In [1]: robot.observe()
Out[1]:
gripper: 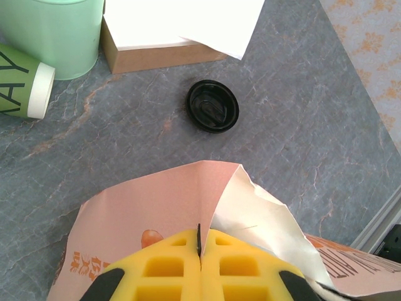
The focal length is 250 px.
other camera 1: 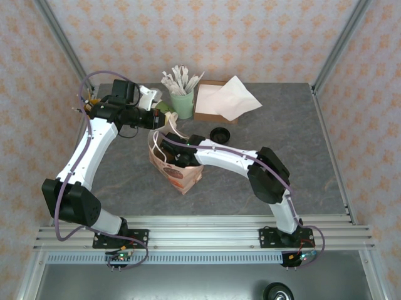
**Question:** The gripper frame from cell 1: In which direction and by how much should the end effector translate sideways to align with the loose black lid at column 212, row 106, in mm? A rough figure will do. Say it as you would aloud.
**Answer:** Nineteen millimetres right.

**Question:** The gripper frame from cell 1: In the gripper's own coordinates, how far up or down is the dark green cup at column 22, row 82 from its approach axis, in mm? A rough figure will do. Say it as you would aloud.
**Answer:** Twenty-eight millimetres up.

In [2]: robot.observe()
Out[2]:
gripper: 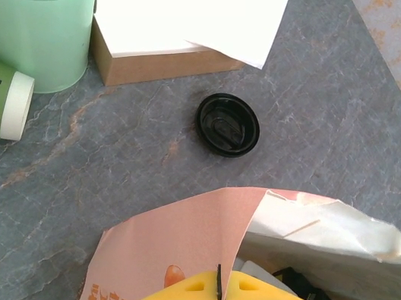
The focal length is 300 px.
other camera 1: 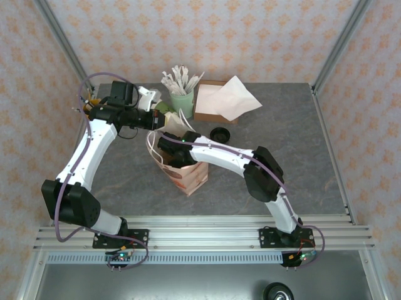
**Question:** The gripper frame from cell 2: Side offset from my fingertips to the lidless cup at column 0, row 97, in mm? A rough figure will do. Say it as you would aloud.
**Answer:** One hundred eighty millimetres left.

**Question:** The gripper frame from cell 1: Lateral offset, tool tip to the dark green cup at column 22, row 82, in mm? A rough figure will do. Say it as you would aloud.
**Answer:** One hundred seventy-eight millimetres left.

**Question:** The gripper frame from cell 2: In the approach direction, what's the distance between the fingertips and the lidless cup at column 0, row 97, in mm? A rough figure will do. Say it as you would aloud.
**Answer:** One hundred seventy-three millimetres.

